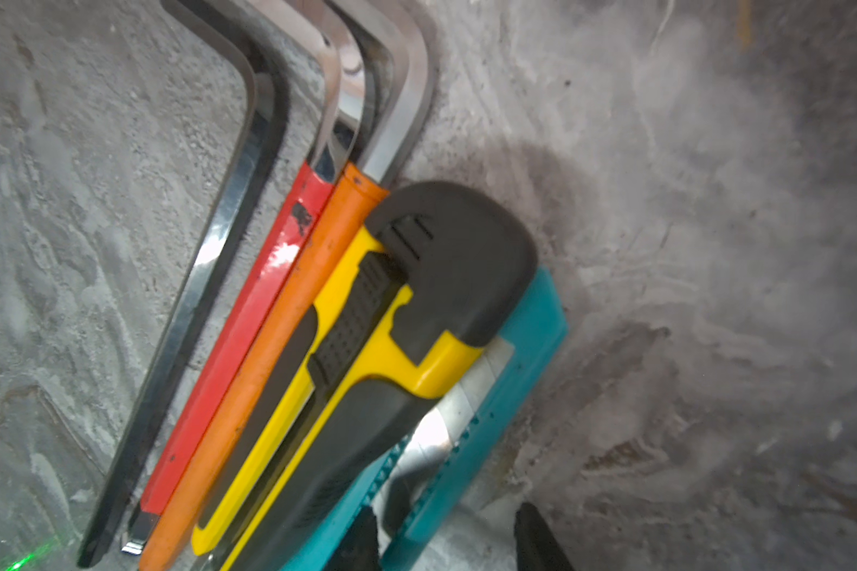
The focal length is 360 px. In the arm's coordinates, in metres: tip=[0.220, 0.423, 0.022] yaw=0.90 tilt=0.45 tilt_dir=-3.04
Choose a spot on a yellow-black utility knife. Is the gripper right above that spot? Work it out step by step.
Yellow-black utility knife: pixel (377, 348)
Going straight down, the gripper lands at: (440, 526)
Gap right in the picture ≈ -0.007 m
Gap up in the picture ≈ 0.047 m
Picture right, in the arm's axes = (cos(yaw), sin(yaw)) = (cos(0.90), sin(0.90)) = (0.622, 0.783)
Picture up, in the arm's axes = (-sin(yaw), cos(yaw)) = (-0.783, 0.622)
Move = gap right × picture right + gap up × picture up = -0.007 × (0.622, 0.783) + 0.047 × (-0.783, 0.622) = (-0.041, 0.024) m
Goal = tip + move = (0.220, 0.423) + (-0.041, 0.024) = (0.179, 0.447) m
Length of the move = √((-0.041)² + 0.024²) = 0.048 m
Lined up (within 0.02 m)? 0.048 ≥ 0.02, so no
